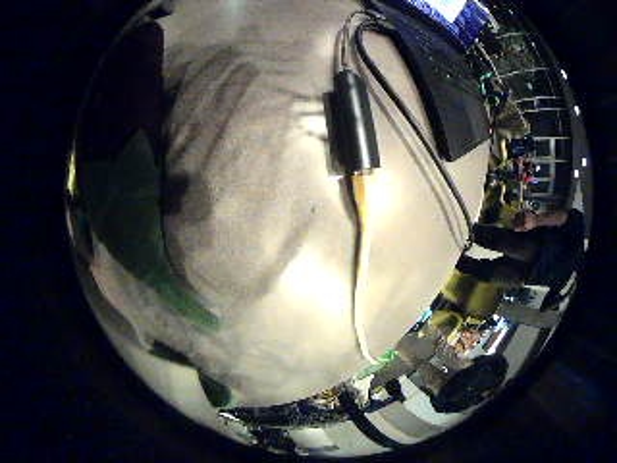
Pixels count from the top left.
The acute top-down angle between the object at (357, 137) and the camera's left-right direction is 79°.
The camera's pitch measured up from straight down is 20°.
